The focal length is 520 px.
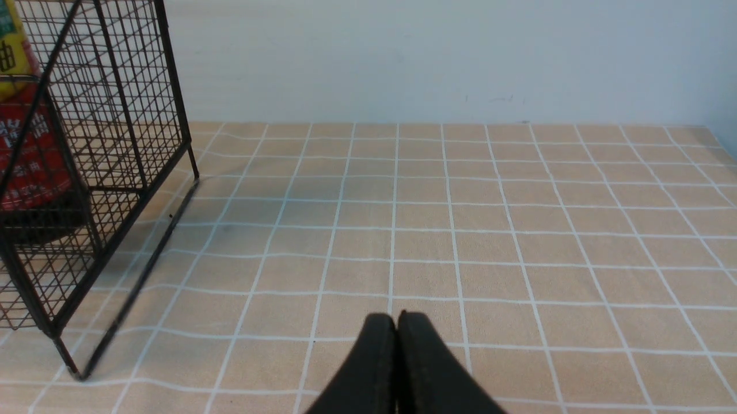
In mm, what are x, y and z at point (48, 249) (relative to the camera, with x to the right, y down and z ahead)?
(-247, 25, 391)

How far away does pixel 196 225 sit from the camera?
16.94 inches

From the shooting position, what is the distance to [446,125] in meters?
0.588

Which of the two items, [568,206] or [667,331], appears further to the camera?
[568,206]

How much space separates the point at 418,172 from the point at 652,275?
0.219 m

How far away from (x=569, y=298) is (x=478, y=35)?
29.0 cm

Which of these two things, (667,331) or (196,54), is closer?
(667,331)

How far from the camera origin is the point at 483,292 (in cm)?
36.5

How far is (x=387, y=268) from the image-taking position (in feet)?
1.267

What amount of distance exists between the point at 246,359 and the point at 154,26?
0.306 m

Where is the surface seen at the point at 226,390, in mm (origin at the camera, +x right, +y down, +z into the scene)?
(-87, 99, 298)

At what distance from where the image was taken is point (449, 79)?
553 mm

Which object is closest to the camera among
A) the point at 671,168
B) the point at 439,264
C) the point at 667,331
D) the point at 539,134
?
the point at 667,331

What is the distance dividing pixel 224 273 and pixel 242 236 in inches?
1.82

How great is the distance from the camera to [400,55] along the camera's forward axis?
53.9 cm

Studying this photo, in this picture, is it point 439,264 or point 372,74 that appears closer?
point 439,264

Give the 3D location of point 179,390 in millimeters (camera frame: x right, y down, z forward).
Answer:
(-113, 99, 298)

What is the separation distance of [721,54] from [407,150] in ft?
1.080

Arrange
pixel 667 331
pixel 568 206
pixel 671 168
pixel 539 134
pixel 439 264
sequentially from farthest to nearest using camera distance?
pixel 539 134 → pixel 671 168 → pixel 568 206 → pixel 439 264 → pixel 667 331

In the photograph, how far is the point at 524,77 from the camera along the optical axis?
55.0cm

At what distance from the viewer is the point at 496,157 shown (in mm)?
527

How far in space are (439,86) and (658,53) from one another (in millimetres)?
221

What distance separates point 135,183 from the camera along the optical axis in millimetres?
450
